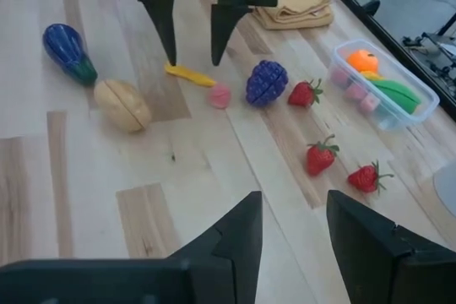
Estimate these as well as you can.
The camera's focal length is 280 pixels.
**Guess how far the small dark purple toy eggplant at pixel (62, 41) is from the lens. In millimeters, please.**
Its depth is about 282 mm.

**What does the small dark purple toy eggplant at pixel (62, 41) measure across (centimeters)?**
Best guess: 3.4 cm.

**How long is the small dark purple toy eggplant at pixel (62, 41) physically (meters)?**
Looks like 0.069 m.

